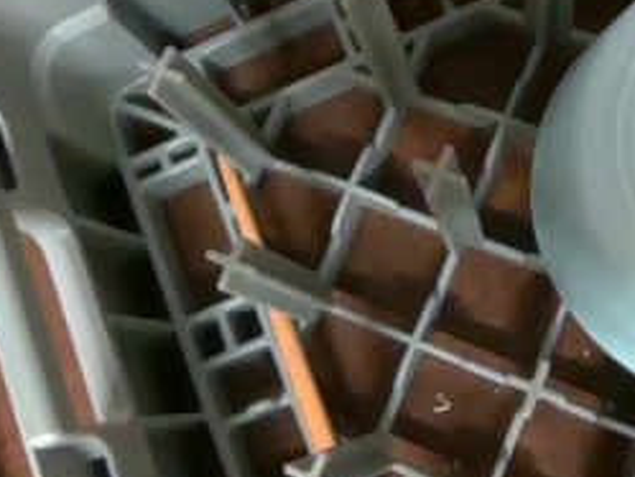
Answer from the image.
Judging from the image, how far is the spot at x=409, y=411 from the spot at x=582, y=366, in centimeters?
It comes to 5.8cm.

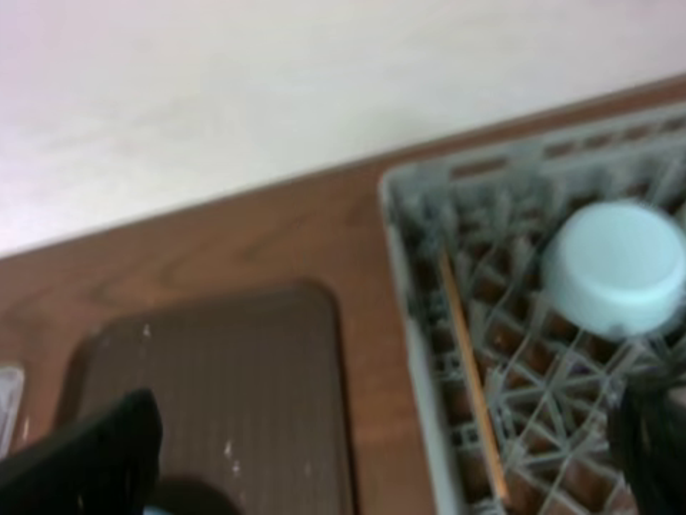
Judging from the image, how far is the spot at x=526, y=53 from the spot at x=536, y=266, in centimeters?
It comes to 25.0cm.

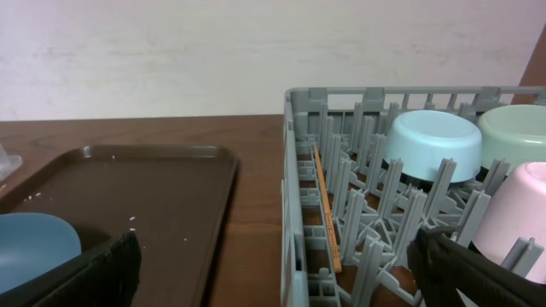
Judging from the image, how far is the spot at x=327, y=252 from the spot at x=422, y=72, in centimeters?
It comes to 48.4cm.

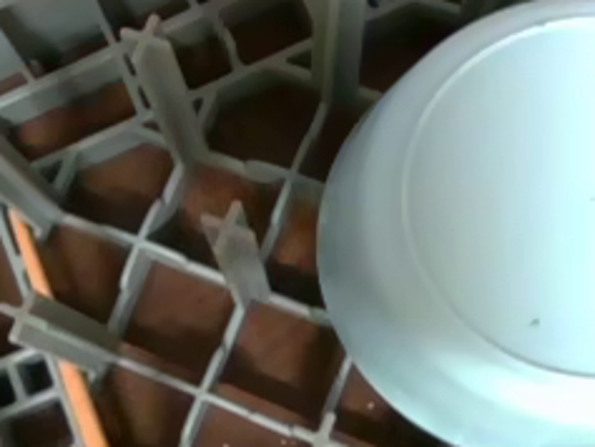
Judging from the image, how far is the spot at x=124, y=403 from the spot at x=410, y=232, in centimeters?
It comes to 13.1cm.

